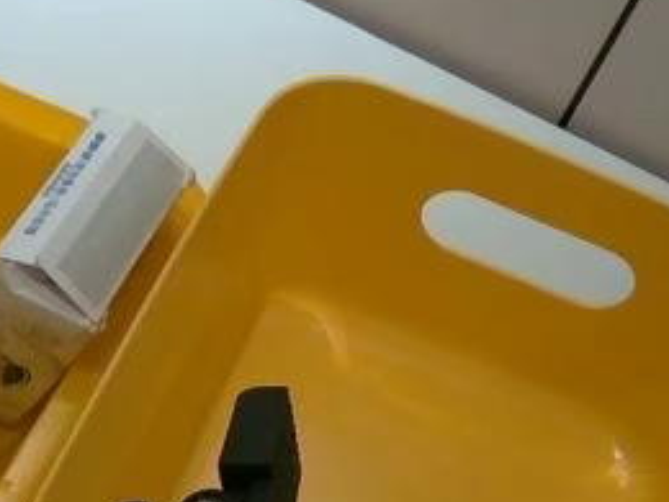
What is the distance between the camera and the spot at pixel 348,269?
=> In camera coordinates, the spot at pixel 348,269 has a depth of 37.9 centimetres.
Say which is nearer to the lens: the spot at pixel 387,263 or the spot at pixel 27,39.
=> When the spot at pixel 387,263 and the spot at pixel 27,39 are compared by distance to the camera, the closer is the spot at pixel 387,263.
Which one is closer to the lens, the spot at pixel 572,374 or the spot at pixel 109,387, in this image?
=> The spot at pixel 572,374 and the spot at pixel 109,387 differ in depth, and the closer of them is the spot at pixel 109,387.
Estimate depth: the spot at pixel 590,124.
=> The distance from the camera to the spot at pixel 590,124 is 48.8 centimetres.
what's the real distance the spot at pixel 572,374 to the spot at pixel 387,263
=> Straight-line distance, the spot at pixel 572,374 to the spot at pixel 387,263: 8.5 centimetres.
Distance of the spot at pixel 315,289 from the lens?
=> Seen from the camera, the spot at pixel 315,289 lies at a depth of 39.0 centimetres.
